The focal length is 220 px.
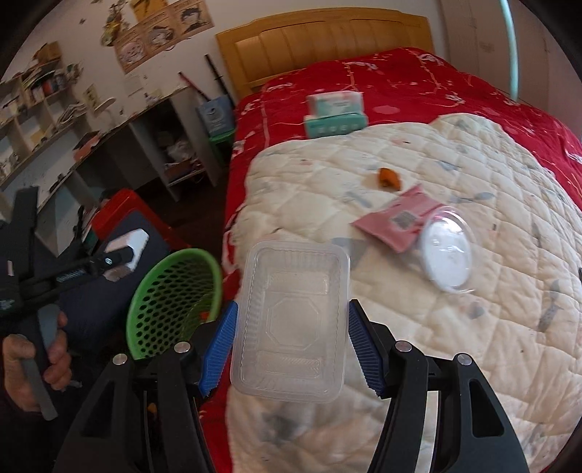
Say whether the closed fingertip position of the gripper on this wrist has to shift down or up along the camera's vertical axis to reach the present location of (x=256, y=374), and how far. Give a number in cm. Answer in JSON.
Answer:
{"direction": "down", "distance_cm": 4.6}

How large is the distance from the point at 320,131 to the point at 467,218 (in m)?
0.393

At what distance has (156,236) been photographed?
56.3 cm

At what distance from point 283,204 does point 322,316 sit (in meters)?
0.208

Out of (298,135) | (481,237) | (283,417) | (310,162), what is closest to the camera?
(283,417)

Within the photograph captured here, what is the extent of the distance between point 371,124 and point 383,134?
110 millimetres

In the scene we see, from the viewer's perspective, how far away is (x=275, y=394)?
11.6cm

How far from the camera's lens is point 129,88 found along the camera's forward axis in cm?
112.9

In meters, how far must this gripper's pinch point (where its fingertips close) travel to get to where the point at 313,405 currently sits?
0.096

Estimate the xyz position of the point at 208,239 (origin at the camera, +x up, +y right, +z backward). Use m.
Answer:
(0.047, -0.459, -1.199)

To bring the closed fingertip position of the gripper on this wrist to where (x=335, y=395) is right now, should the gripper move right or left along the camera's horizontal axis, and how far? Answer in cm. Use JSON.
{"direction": "right", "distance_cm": 2.5}

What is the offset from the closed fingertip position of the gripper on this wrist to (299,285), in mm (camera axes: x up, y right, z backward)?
(10, 5, -22)

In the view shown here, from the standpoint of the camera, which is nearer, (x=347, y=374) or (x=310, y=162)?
(x=347, y=374)

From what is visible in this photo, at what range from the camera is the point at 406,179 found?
1.030 ft

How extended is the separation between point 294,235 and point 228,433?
0.249m

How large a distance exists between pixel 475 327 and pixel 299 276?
0.181 m

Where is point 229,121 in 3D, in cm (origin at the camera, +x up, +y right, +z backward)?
(93.9, -45.4, -143.8)

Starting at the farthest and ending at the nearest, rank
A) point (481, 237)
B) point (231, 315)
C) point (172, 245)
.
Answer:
point (172, 245) → point (481, 237) → point (231, 315)

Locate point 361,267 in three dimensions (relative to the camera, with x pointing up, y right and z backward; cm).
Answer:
(-2.0, 7.4, -22.5)

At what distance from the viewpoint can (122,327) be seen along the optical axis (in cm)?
45.1

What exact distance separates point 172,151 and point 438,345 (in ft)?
5.680

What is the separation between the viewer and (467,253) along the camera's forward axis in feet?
0.670

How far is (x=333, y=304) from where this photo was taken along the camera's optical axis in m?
0.141

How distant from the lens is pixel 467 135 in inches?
14.94

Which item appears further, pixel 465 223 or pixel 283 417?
pixel 465 223

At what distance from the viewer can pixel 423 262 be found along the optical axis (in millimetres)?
199
